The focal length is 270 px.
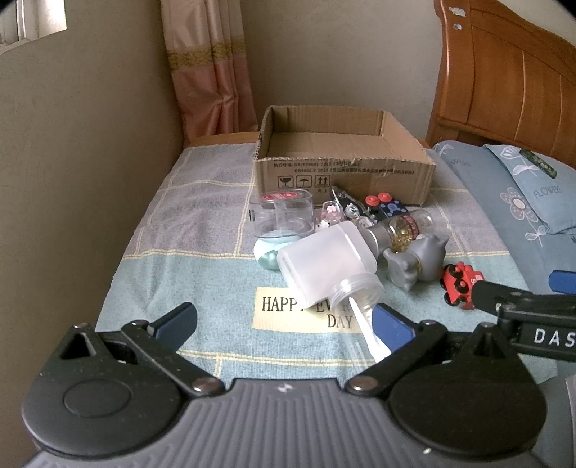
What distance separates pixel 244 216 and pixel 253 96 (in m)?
0.825

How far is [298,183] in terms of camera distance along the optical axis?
345 millimetres

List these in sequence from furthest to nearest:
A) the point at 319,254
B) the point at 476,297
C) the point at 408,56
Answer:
the point at 408,56 > the point at 319,254 > the point at 476,297

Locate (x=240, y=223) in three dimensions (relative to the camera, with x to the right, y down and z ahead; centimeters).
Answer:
(-6.0, -2.4, 35.4)

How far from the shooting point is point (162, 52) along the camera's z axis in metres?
0.577

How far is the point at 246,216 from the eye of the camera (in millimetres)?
365

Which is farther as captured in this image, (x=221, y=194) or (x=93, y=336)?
(x=221, y=194)

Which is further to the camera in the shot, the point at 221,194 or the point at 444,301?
the point at 221,194

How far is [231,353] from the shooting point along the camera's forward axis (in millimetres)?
230

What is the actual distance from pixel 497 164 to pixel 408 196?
0.668 metres

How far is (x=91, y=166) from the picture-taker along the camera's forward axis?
1.478ft

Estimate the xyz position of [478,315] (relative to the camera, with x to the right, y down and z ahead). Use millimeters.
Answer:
(220, 85, 241)

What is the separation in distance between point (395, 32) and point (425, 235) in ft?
3.005

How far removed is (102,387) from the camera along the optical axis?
0.049 metres

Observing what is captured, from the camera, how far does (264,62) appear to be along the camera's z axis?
865 mm

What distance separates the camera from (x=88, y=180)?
0.449 m

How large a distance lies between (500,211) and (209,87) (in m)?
0.876

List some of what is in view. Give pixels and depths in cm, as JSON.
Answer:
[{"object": "pink curtain", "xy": [205, 72], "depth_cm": 62.5}, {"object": "cream label", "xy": [288, 317], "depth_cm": 25.8}]
